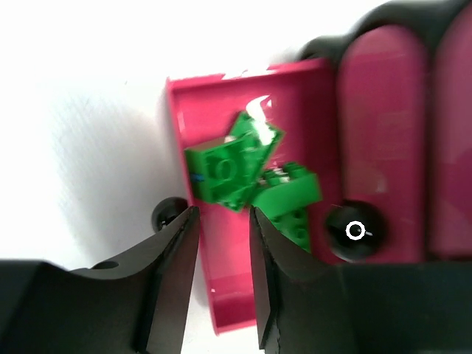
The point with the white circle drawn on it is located 64mm from the end effector's fingertips.
